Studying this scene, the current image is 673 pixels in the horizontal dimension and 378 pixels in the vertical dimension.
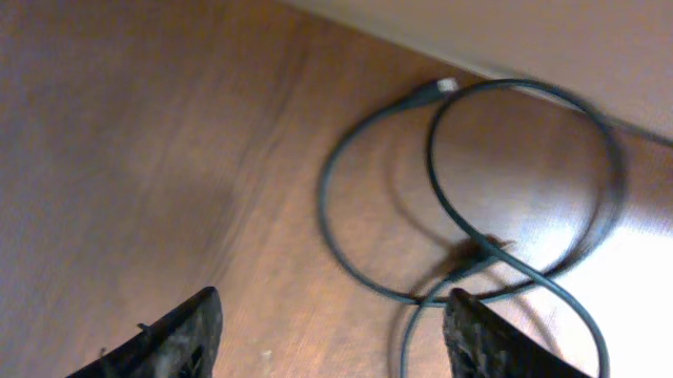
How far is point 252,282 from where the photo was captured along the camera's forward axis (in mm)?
275

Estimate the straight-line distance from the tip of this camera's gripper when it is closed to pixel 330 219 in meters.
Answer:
0.173

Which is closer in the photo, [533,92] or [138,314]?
[533,92]

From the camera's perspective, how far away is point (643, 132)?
24.0 cm

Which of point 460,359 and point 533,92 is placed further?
point 533,92

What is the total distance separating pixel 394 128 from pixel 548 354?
215 mm

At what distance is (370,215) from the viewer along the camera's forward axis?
0.264m

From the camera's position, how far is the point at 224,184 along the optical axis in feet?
0.918

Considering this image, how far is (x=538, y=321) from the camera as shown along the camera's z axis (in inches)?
9.74

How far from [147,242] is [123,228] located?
2.6 centimetres

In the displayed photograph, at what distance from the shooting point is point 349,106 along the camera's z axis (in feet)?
0.877

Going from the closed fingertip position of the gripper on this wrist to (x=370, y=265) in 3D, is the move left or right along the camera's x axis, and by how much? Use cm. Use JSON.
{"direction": "right", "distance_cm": 2.9}

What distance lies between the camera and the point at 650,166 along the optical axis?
24.0cm

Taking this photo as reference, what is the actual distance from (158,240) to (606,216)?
348 mm

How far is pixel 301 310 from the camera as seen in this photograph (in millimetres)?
270

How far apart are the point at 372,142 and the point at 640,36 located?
17.9 centimetres

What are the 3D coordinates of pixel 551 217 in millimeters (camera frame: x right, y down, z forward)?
(159, 22, 248)

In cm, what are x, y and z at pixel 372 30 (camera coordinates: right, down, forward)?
(3.0, -12.2, 26.5)

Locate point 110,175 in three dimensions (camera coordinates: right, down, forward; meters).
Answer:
(-0.193, -0.010, 0.293)

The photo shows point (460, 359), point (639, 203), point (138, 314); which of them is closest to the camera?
point (460, 359)

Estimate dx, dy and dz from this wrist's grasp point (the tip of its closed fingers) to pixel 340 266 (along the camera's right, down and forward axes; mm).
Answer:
(5, 27, 172)

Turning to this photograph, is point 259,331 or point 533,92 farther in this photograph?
point 259,331

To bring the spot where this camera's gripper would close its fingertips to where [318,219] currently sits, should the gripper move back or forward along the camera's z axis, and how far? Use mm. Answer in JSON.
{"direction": "forward", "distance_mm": 174}

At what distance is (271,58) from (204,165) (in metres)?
0.104

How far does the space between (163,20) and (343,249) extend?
246 mm

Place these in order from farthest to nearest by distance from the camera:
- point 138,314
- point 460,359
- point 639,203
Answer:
1. point 138,314
2. point 639,203
3. point 460,359

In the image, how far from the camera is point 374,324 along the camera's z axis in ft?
0.860
